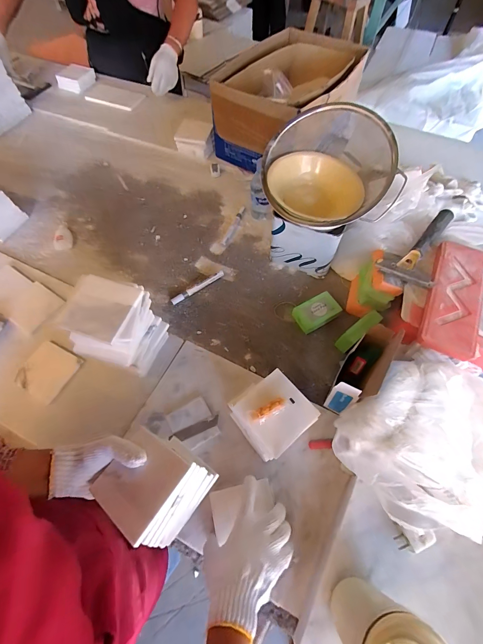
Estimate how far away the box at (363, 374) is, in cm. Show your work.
Edge pixels: (383, 325), (338, 414)
Physical size across the line of sight ≈ 18.2 cm
Apparent size = √((383 - 338)² + (414 - 325)²) = 100 px
Focal length ≈ 290 px
Depth = focal length × physical size / apparent size = 290 × 18.2 / 100 = 52.8 cm
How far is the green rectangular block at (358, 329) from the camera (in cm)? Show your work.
Edge pixels: (337, 349), (378, 312)
Physical size across the line of sight ≈ 11.3 cm
Apparent size = √((378 - 337)² + (349 - 312)²) = 55 px
Depth = focal length × physical size / apparent size = 290 × 11.3 / 55 = 59.6 cm
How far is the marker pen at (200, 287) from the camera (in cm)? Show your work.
Edge pixels: (170, 303), (223, 271)
Physical size across the line of sight ≈ 14.7 cm
Apparent size = √((223 - 170)² + (303 - 271)²) = 62 px
Depth = focal length × physical size / apparent size = 290 × 14.7 / 62 = 68.8 cm
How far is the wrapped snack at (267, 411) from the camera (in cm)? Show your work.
Edge pixels: (251, 419), (285, 401)
Physical size across the line of sight ≈ 6.0 cm
Apparent size = √((285 - 251)² + (419 - 401)²) = 38 px
Depth = focal length × physical size / apparent size = 290 × 6.0 / 38 = 45.8 cm
